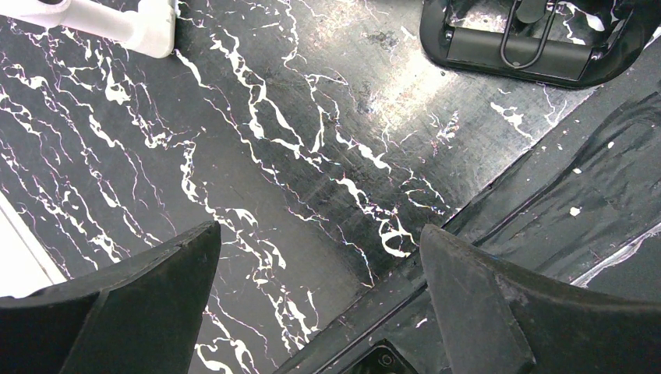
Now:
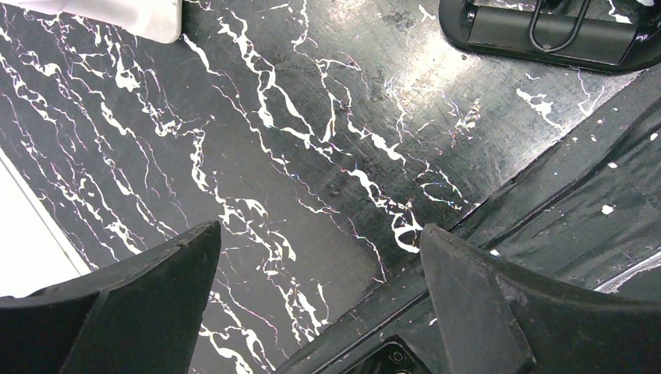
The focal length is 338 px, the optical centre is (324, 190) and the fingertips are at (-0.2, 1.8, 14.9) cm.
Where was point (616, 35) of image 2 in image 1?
[574, 55]
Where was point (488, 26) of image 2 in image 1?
[464, 46]
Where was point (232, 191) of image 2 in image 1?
[222, 201]
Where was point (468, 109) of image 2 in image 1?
[448, 120]
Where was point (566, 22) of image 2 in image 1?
[531, 42]
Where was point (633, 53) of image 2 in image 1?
[589, 70]
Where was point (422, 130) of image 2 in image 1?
[405, 140]
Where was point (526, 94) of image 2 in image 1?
[499, 107]
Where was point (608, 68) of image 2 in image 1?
[569, 83]
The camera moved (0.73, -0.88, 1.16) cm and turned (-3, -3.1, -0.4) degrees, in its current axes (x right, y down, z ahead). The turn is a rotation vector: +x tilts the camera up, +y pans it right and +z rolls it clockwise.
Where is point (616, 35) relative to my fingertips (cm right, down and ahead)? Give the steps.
In image 1: (574, 55)
Lens distortion: small
With the camera's turn undone = (574, 55) rotated by (3, 3.1, 0.4) degrees = (611, 29)
Shift in y = 29 - 35 = -6 px, too small to triangulate
Estimated depth ≈ 19.3 cm
Right of the camera ≈ 16.9 cm
Down from the camera ≈ -9.0 cm
Offset = (right, down, depth) - fingertips = (16.9, -9.0, 19.3) - (-0.2, 1.8, 14.9) = (17.1, -10.8, 4.4) cm
Would the fingertips close on that exact spot? no
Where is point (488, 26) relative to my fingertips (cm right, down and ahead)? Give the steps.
In image 1: (464, 46)
Lens distortion: small
With the camera's turn undone = (464, 46) rotated by (3, 3.1, 0.4) degrees = (491, 22)
Shift in y = 22 - 26 = -4 px, too small to triangulate
Estimated depth ≈ 21.9 cm
Right of the camera ≈ 10.8 cm
Down from the camera ≈ -10.7 cm
Offset = (right, down, depth) - fingertips = (10.8, -10.7, 21.9) - (-0.2, 1.8, 14.9) = (11.0, -12.5, 7.0) cm
Would the fingertips close on that exact spot? no
